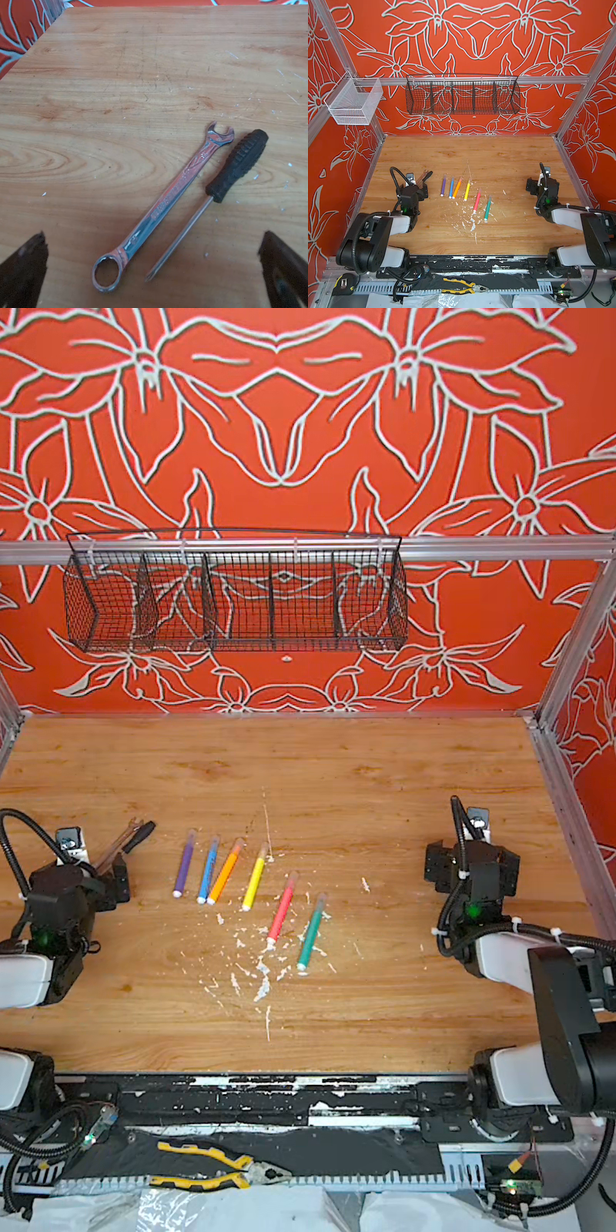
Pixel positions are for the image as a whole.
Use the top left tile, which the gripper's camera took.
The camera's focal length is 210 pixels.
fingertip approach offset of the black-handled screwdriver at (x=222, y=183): 0.068 metres
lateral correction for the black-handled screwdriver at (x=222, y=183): 0.059 metres right
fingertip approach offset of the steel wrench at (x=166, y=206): 0.062 metres
